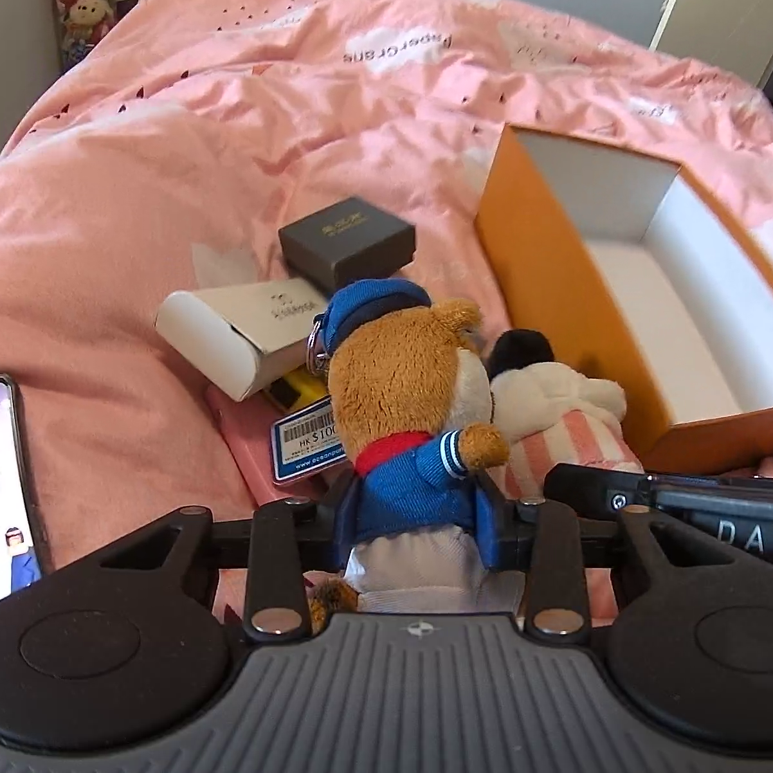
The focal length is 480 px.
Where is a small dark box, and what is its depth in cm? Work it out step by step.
Location: (351, 240)
Endpoints: (286, 264), (409, 224)
Apparent size = sqrt((409 - 286)**2 + (264 - 224)**2) = 129 px
True size ~ 9.6 cm
Distance = focal length * true size / apparent size = 480 * 9.6 / 129 = 35.7 cm
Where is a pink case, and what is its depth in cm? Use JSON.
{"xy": [244, 423], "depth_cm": 23.5}
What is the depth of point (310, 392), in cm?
27.6
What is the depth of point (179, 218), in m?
0.263
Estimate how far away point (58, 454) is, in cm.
14.2
